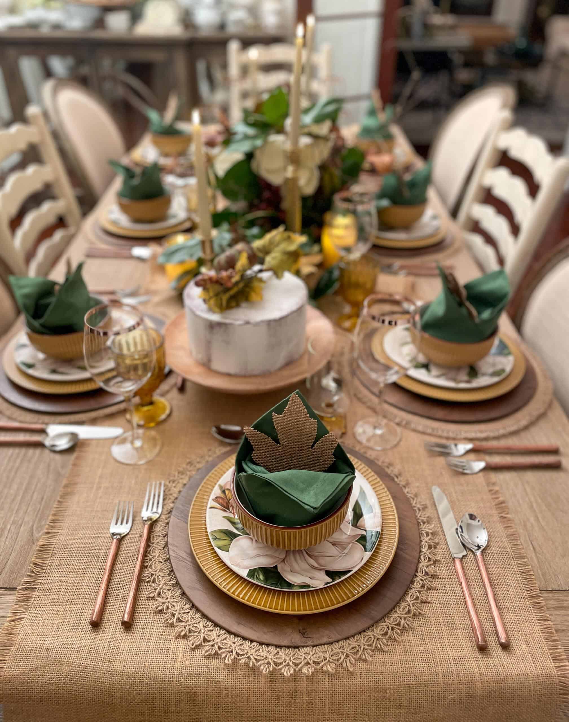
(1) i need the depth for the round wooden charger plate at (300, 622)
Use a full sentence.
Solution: The camera sees the round wooden charger plate at (300, 622) at a depth of 43.0 in.
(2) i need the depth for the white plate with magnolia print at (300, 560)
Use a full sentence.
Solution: The camera sees the white plate with magnolia print at (300, 560) at a depth of 44.7 in.
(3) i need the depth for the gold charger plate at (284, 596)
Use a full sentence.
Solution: The camera sees the gold charger plate at (284, 596) at a depth of 43.4 in.
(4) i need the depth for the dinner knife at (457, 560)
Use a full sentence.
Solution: The camera sees the dinner knife at (457, 560) at a depth of 46.3 in.
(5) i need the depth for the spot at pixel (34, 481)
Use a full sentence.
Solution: The camera sees the spot at pixel (34, 481) at a depth of 51.7 in.
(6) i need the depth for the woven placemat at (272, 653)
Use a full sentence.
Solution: The camera sees the woven placemat at (272, 653) at a depth of 41.8 in.
